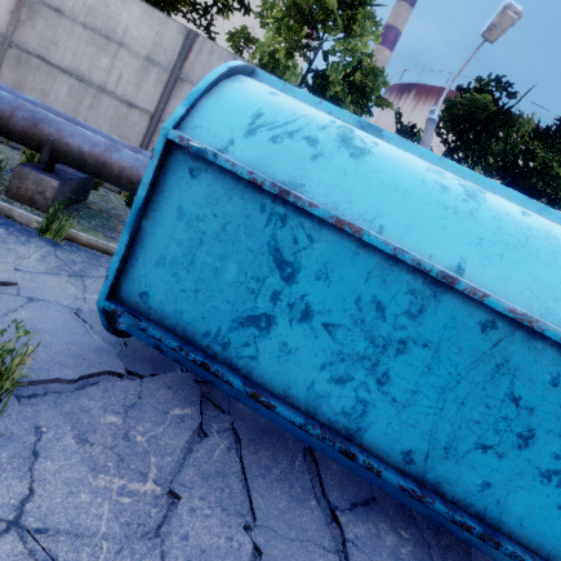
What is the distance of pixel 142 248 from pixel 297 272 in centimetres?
118

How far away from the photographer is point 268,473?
129 inches

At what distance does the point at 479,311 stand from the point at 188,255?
77.5 inches

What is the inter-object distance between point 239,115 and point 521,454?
290 cm

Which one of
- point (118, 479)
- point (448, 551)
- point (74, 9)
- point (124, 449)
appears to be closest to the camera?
point (118, 479)

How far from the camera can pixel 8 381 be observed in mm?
2753

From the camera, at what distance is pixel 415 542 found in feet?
10.8

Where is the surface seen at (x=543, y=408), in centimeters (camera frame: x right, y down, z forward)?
(159, 77, 238)

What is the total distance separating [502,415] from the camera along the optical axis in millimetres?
2478

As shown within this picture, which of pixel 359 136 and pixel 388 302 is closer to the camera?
pixel 388 302

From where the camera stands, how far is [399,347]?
8.58 ft

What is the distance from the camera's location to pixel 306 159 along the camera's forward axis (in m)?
2.74

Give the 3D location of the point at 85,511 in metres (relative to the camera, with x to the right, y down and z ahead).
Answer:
(-1.02, 1.23, 2.50)

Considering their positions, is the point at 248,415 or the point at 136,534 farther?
the point at 248,415

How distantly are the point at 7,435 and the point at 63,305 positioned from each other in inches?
70.2

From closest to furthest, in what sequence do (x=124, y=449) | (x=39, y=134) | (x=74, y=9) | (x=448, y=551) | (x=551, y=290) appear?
(x=551, y=290)
(x=124, y=449)
(x=448, y=551)
(x=39, y=134)
(x=74, y=9)

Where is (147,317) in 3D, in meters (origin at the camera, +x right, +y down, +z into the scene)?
(-0.95, 0.26, 3.22)

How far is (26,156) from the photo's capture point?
26.4ft

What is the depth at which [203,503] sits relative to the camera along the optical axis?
2735mm

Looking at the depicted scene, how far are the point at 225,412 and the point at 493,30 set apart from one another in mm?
9439

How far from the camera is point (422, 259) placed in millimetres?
2382

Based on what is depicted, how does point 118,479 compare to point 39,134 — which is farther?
point 39,134

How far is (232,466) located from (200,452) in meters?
0.26
